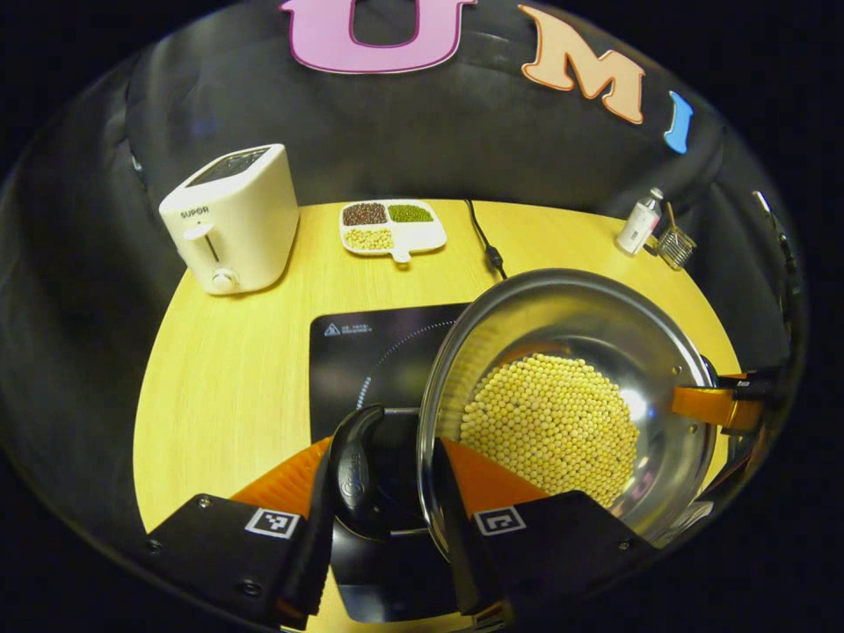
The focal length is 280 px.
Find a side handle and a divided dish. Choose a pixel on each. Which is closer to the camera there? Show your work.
Side handle: at (356, 470), depth ≈ 10.2 cm
Divided dish: at (392, 227), depth ≈ 39.2 cm
Comparison: 10.2 < 39.2
Answer: side handle
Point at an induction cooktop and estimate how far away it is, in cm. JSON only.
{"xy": [376, 352], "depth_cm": 22.5}
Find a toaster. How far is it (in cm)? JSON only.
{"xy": [231, 220], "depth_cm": 23.0}
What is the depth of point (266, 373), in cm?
26.0
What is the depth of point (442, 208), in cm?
45.5
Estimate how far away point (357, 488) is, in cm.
9.6
